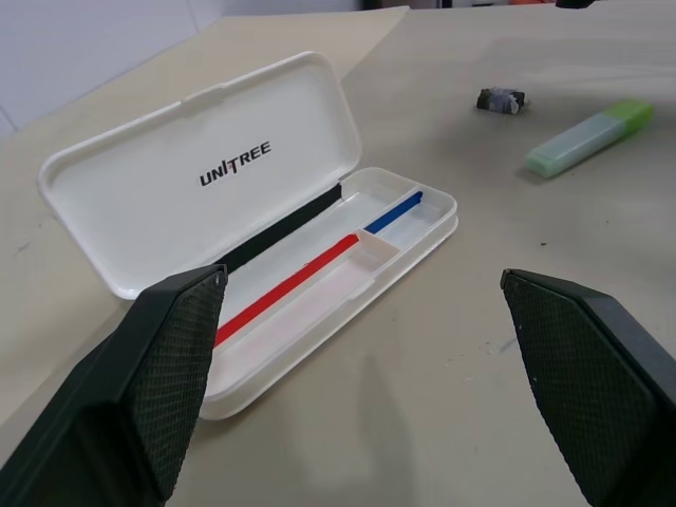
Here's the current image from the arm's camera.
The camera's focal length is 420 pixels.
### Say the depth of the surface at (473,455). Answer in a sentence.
Measured from the camera, the surface at (473,455) is 16.3 cm away.

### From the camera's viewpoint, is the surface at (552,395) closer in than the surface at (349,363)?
yes

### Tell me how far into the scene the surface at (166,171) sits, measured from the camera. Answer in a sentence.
Judging by eye, the surface at (166,171) is 22.3 cm from the camera.

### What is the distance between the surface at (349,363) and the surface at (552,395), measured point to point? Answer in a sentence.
The Euclidean distance from the surface at (349,363) to the surface at (552,395) measures 13.4 cm.

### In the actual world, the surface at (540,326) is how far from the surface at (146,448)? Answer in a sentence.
From the surface at (540,326) to the surface at (146,448) it is 7.6 cm.

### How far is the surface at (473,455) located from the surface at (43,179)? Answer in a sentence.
The vector from the surface at (473,455) to the surface at (43,179) has a length of 22.3 cm.

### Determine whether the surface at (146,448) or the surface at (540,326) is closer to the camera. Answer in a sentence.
Comparing how far the surface at (146,448) and the surface at (540,326) are from the camera, the nearer is the surface at (146,448).

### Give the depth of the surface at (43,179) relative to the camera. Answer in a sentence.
The surface at (43,179) is at a depth of 18.9 cm.

